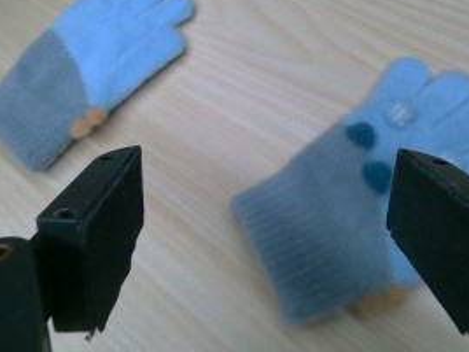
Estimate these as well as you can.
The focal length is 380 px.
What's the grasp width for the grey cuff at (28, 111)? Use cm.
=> Approximately 5.4 cm.
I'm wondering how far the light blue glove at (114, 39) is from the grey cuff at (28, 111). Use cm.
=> The distance is about 5.9 cm.
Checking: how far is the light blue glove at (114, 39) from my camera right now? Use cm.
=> The depth is 21.1 cm.
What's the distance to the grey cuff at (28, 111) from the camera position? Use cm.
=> 19.4 cm, roughly.
